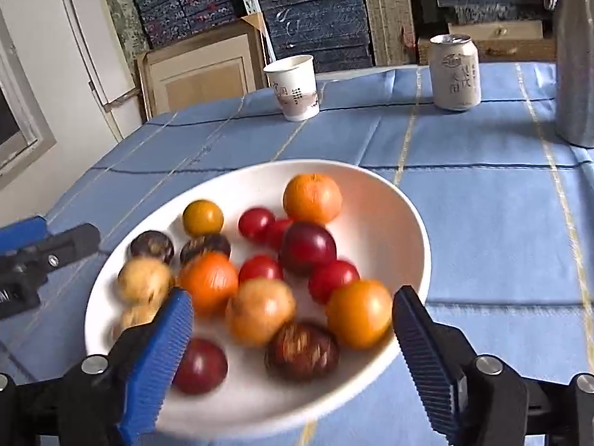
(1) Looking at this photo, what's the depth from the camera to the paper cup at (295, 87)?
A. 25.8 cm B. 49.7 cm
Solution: B. 49.7 cm
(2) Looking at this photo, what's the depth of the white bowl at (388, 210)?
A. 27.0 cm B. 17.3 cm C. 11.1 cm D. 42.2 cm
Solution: A. 27.0 cm
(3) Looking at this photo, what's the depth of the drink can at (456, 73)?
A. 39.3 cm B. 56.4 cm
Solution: A. 39.3 cm
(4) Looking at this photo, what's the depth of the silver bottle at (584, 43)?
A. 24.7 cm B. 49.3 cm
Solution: A. 24.7 cm
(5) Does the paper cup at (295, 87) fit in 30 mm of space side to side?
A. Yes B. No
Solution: B. No
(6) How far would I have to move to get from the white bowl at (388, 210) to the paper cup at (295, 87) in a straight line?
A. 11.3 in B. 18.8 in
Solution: A. 11.3 in
